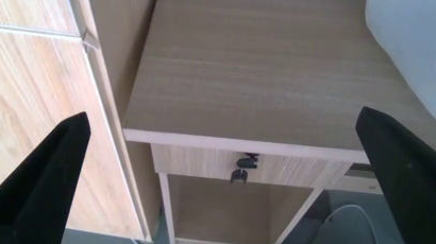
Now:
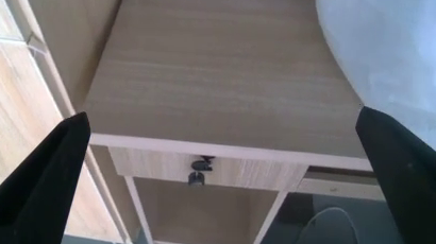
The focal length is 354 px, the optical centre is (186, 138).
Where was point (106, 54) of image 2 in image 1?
[147, 51]
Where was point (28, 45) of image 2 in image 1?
[83, 41]
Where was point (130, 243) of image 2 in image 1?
[149, 240]
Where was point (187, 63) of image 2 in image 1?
[229, 60]
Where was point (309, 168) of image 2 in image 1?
[353, 165]
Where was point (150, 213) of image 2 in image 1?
[174, 210]
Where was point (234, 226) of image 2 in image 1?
[254, 223]
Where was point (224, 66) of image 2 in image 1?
[267, 63]
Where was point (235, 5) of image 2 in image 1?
[271, 2]
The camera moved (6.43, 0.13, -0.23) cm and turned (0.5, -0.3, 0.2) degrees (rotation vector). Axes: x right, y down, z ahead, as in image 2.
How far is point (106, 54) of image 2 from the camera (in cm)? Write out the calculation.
Match in image 1: (147, 51)
Lens distortion: small
With the camera's turn undone = (147, 51) rotated by (-0.5, 0.3, -0.2) degrees = (149, 54)
Shift in x = 149 − 106 = 43 px
Pixels from centre = 149 − 186 = -37 px
Depth = (focal length × move right − pixels from centre × move ahead) / shift = (354 × 6.43 − (-37) × (-0.23)) / 43 = (2276.22 − 8.51) / 43 = 2267.71 / 43 = 52.7 cm
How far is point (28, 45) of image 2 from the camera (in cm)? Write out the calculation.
Match in image 1: (83, 41)
Lens distortion: small
With the camera's turn undone = (83, 41) rotated by (-0.5, 0.3, -0.2) degrees = (85, 45)
Shift in x = 85 − 28 = 57 px
Pixels from centre = 85 − 186 = -101 px
Depth = (focal length × move right − pixels from centre × move ahead) / shift = (354 × 6.43 − (-101) × (-0.23)) / 57 = (2276.22 − 23.23) / 57 = 2252.99 / 57 = 39.5 cm
